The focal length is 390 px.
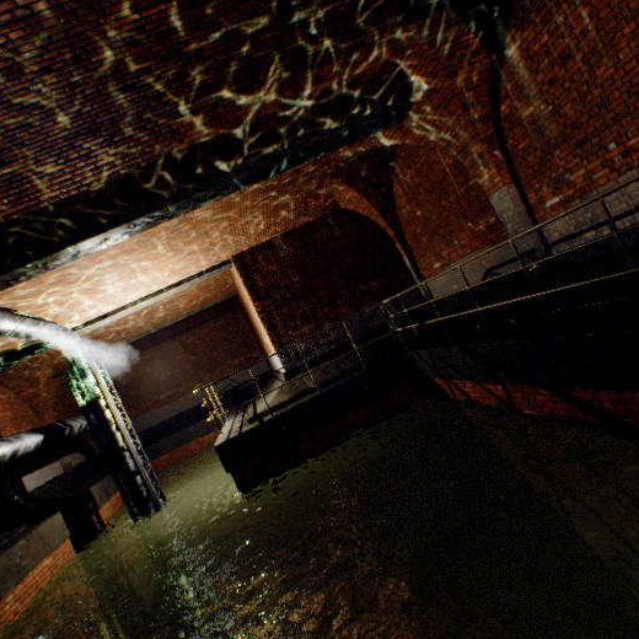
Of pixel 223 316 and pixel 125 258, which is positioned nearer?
pixel 125 258

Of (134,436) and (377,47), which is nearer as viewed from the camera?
(377,47)

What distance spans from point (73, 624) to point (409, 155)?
1376 cm

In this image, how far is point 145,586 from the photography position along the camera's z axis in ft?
39.5

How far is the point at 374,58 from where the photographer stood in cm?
626

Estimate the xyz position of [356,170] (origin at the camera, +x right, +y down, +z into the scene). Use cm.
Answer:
(92, -384, 1053)

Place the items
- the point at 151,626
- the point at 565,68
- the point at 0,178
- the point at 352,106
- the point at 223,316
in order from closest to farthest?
the point at 0,178
the point at 565,68
the point at 352,106
the point at 151,626
the point at 223,316

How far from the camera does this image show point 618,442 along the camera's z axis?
487 centimetres

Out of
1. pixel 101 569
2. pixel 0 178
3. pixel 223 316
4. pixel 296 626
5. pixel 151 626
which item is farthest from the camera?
pixel 223 316

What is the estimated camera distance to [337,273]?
39.4 feet

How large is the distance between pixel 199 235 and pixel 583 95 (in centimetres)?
769

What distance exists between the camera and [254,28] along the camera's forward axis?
4.70 m

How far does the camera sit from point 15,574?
733 centimetres

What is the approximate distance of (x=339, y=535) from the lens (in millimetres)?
8923

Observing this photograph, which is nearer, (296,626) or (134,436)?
(296,626)

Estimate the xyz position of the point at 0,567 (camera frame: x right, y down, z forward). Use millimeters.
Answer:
(-6345, 4922, 7080)

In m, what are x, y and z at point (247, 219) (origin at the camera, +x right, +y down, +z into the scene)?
(-1.90, -2.57, 10.22)

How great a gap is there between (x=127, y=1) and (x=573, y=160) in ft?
20.7

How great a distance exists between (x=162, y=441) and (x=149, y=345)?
5.11 m

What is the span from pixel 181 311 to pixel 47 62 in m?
12.5

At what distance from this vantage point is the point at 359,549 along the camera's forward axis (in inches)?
353

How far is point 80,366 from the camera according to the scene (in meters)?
10.3

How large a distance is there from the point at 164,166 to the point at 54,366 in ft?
40.4
